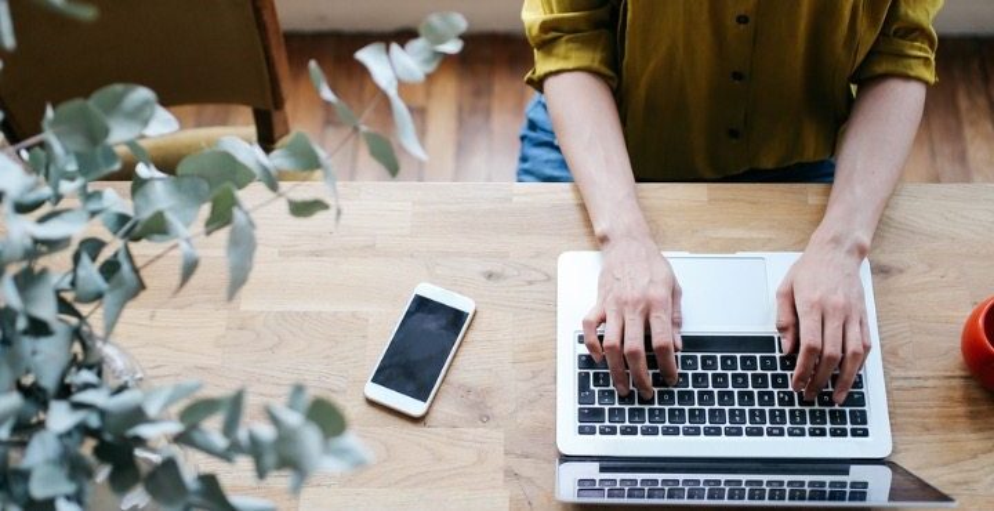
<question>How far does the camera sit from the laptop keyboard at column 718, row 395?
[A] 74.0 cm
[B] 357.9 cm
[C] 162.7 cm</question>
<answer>C</answer>
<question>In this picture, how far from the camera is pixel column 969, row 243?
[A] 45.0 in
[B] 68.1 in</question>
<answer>B</answer>
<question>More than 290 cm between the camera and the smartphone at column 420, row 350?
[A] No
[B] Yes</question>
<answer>A</answer>
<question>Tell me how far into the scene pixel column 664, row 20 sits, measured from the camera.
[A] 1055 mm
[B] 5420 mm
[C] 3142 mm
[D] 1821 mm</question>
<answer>D</answer>
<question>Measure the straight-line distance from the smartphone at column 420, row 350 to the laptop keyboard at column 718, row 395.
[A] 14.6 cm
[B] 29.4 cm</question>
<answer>B</answer>
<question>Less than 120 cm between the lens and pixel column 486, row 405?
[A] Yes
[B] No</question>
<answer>B</answer>
